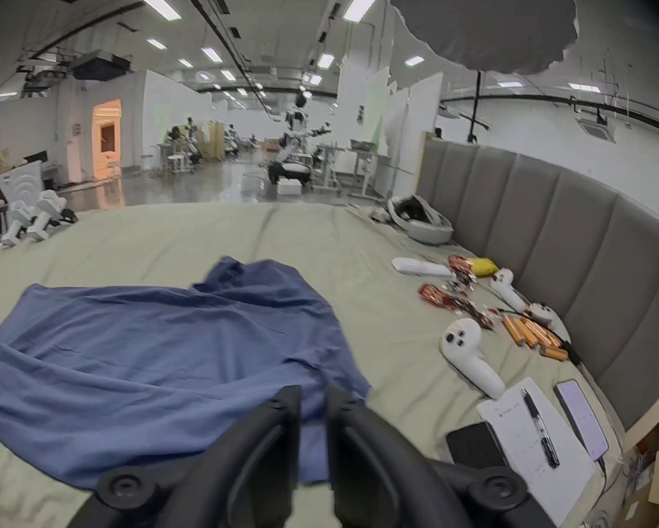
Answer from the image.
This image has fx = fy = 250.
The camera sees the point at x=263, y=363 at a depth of 0.27 m.
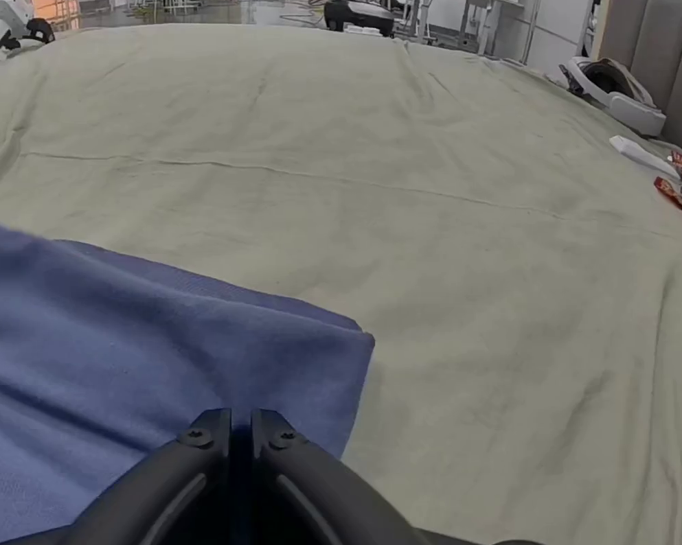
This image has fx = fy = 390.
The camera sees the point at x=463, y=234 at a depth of 0.25 m.
